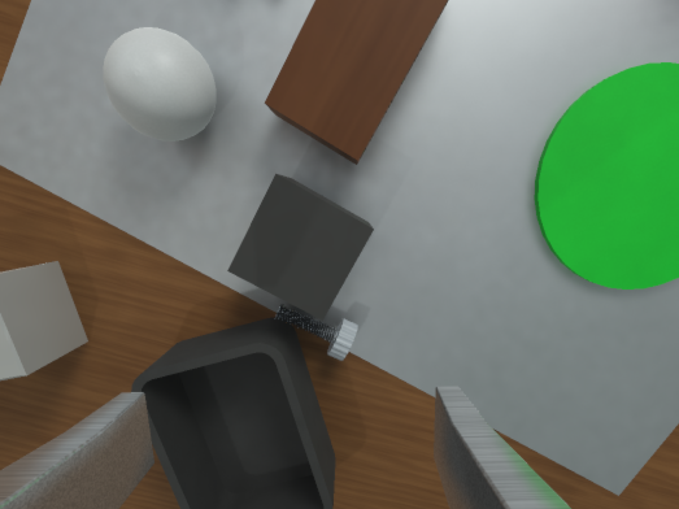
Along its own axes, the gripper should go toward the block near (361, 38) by 2 cm to the right and 12 cm up.
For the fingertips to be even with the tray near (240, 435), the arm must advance 10 cm.
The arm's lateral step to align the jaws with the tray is 5 cm to the left.
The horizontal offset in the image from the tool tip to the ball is 5 cm to the left.
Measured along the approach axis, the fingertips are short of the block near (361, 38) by 7 cm.
